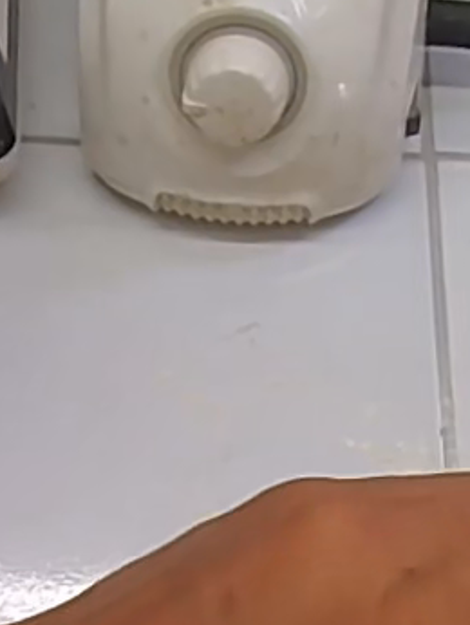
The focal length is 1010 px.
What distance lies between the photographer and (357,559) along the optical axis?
0.181 meters

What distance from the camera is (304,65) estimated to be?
0.893 ft

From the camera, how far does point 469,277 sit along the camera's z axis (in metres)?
0.307

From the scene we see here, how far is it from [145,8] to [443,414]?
5.57 inches

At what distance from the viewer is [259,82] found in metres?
0.259

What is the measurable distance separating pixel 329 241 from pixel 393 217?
0.022 meters

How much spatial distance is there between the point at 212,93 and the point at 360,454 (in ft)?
0.350

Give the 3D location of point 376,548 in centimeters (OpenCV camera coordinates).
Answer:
(2.6, 4.2, 18.3)

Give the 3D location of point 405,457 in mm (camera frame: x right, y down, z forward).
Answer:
(47, 40, 278)

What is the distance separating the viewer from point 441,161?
1.079 feet

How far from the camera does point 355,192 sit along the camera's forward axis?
0.293 m

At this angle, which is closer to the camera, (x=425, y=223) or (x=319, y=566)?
(x=319, y=566)

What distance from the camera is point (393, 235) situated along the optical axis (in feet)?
1.026

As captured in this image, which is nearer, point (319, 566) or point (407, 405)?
point (319, 566)

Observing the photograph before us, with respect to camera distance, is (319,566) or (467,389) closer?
(319,566)

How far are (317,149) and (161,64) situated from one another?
5.0 centimetres

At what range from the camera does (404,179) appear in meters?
0.322

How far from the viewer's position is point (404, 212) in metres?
0.316

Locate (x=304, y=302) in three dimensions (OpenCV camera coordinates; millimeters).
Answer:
(21, -3, 304)

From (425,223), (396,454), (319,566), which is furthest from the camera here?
(425,223)

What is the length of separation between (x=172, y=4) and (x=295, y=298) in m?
0.094

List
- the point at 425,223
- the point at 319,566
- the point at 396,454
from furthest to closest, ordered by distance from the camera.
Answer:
1. the point at 425,223
2. the point at 396,454
3. the point at 319,566

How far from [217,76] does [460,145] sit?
10.9 cm
